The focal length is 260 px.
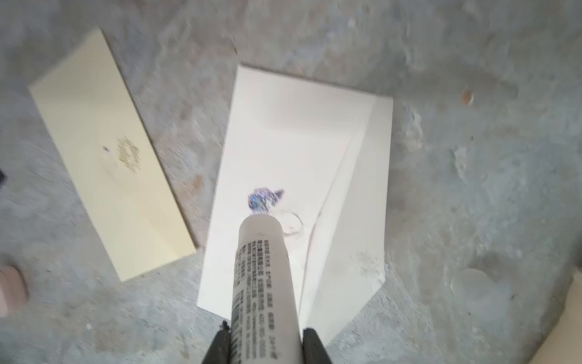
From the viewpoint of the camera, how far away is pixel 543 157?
198 mm

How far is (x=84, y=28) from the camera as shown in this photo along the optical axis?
241mm

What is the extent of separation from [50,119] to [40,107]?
0.061 ft

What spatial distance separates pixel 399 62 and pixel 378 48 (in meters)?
0.018

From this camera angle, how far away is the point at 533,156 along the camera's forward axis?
19.9cm

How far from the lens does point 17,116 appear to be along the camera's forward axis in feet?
0.883

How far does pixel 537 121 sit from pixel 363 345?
7.94 inches

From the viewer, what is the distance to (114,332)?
28.8 centimetres

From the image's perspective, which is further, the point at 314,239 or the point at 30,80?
the point at 30,80

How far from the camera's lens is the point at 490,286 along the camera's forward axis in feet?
0.703

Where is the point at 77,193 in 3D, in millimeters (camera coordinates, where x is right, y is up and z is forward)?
(-239, -12, 269)

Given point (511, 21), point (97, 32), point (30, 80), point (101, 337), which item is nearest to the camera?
point (511, 21)

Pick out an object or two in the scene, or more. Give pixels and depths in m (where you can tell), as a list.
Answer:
- white tube (258,267): 0.104 m
- envelope (279,136): 0.224 m
- clear glossy ring (293,222)

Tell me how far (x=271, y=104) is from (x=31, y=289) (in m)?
0.388

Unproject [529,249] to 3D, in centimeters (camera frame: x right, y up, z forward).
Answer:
(16.7, -4.6, 20.7)

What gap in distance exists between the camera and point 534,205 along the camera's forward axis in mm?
203

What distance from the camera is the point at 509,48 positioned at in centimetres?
19.3

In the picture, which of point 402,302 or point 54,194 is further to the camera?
point 54,194
